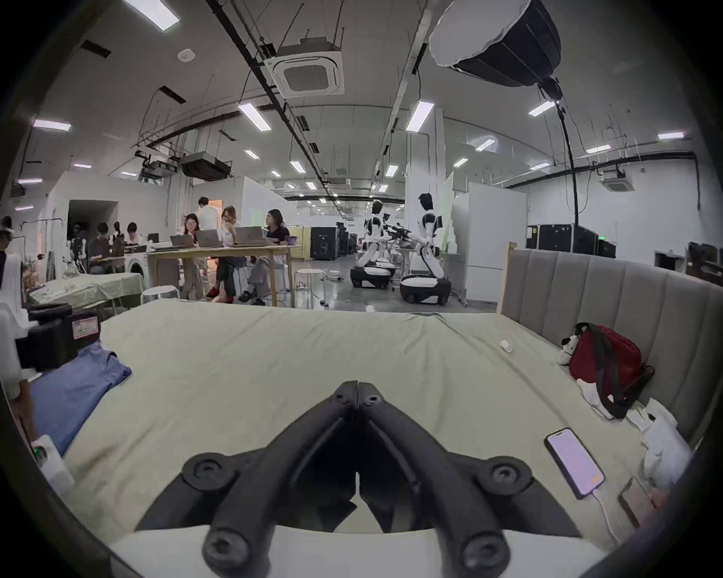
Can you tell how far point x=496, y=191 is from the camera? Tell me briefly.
Depth: 2.45 m.
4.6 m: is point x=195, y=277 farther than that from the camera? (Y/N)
N.
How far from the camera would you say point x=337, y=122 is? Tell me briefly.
About 5.57 m.
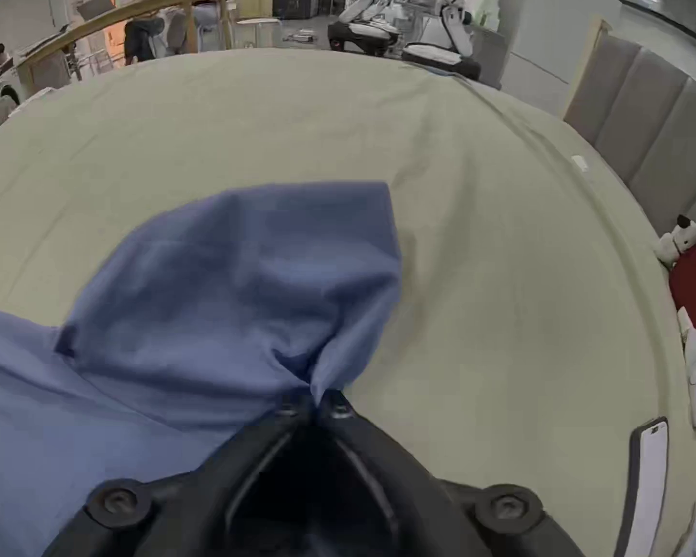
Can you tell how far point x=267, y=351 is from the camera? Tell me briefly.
Depth: 0.11 m.
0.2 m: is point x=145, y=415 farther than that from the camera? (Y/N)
N.
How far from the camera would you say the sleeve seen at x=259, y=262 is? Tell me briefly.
About 0.12 m.
